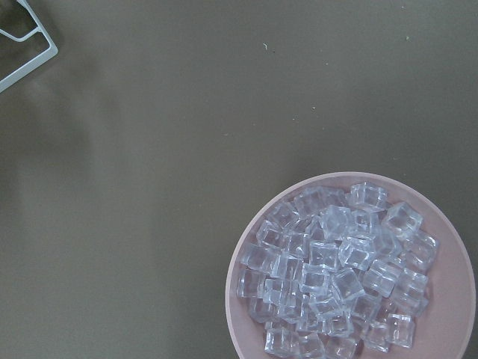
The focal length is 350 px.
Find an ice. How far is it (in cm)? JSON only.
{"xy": [367, 197], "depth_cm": 29.5}
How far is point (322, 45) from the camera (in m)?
0.377
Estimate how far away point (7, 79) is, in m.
0.365
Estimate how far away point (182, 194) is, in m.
0.372
